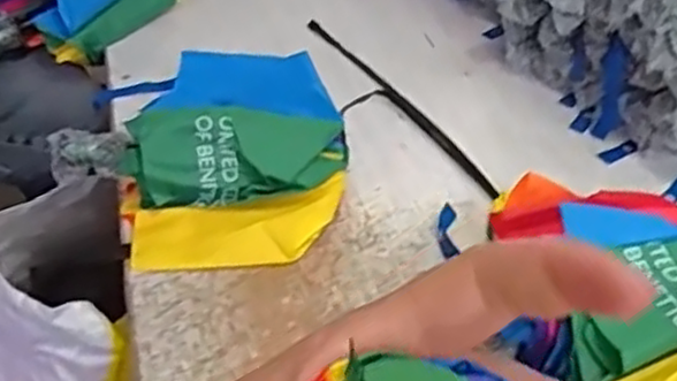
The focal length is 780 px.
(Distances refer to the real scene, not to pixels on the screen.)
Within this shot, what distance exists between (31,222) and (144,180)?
23.2cm

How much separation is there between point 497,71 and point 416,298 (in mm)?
945

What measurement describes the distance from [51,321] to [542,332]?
0.426m

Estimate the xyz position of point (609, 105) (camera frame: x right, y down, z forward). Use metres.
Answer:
(0.351, -0.110, 0.995)

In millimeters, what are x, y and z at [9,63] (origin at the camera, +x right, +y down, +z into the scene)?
(-458, -177, 1098)

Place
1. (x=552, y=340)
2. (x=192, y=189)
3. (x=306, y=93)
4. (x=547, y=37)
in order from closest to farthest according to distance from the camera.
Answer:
1. (x=552, y=340)
2. (x=192, y=189)
3. (x=306, y=93)
4. (x=547, y=37)

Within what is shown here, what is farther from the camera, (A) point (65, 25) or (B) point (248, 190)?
(A) point (65, 25)

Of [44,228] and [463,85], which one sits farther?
[463,85]

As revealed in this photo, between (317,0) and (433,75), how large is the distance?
31.4 cm

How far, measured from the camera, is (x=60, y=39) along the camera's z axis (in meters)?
1.063

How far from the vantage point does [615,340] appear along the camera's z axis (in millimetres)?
596

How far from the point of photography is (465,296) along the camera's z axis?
7.65 inches

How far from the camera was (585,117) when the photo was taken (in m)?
1.038

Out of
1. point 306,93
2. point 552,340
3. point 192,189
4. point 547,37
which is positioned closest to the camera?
point 552,340

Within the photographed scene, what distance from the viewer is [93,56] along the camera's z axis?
3.575 feet

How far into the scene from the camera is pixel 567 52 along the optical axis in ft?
3.407

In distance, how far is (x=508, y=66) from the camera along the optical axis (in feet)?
3.599

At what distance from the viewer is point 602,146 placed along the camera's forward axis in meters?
0.988

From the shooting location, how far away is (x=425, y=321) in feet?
0.642

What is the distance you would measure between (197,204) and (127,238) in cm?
7.8

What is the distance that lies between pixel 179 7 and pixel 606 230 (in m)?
0.737

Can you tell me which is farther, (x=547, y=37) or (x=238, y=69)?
(x=547, y=37)

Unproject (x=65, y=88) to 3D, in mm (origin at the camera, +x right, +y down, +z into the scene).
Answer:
(-385, -145, 1107)
